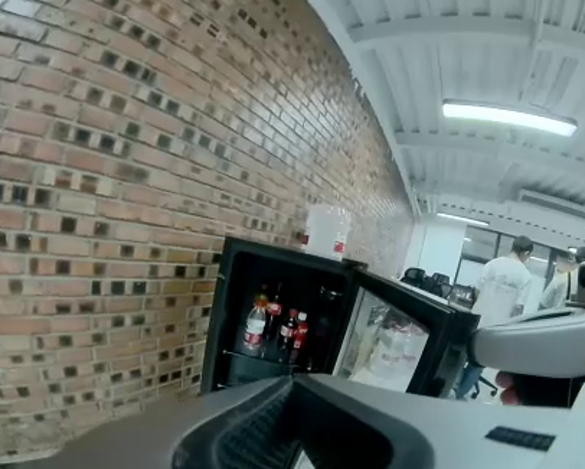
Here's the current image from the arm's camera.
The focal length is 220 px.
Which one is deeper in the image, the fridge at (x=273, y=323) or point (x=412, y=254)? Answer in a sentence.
Comparing the fridge at (x=273, y=323) and point (x=412, y=254), the more distant object is point (x=412, y=254).
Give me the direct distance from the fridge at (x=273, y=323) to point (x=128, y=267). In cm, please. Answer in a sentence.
The actual distance between the fridge at (x=273, y=323) and point (x=128, y=267) is close to 54.2 cm.
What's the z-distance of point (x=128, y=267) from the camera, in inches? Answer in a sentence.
In this image, the depth of point (x=128, y=267) is roughly 23.6 in.
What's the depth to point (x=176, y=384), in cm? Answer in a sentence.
The camera is separated from point (x=176, y=384) by 77.6 cm.
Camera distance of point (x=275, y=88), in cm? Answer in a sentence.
Relative to the camera, point (x=275, y=88) sits at a depth of 95.5 cm.
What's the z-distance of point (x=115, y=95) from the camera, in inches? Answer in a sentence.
From where the picture was taken, point (x=115, y=95) is about 18.7 in away.
